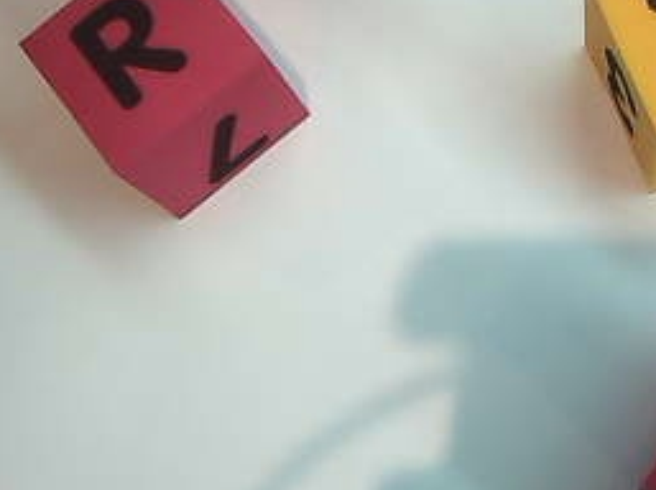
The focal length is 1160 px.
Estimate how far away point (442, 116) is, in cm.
34.2
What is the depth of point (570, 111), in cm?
33.5
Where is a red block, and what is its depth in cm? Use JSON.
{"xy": [164, 75], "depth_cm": 30.6}
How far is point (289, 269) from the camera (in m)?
0.34
